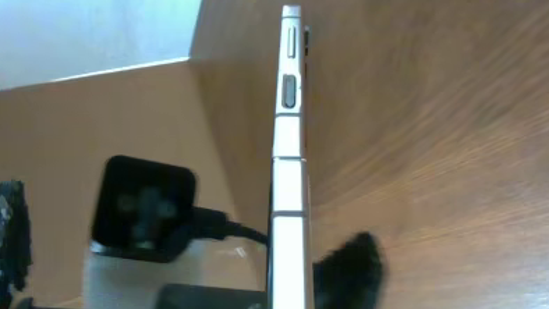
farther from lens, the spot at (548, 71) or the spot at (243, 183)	the spot at (243, 183)
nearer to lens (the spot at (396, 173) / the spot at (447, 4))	the spot at (447, 4)
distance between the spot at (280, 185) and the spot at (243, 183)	0.709 m
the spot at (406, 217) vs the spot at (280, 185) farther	the spot at (406, 217)
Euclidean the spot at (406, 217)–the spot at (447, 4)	0.176 m
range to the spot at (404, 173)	0.369 m
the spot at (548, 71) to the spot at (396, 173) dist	0.162 m
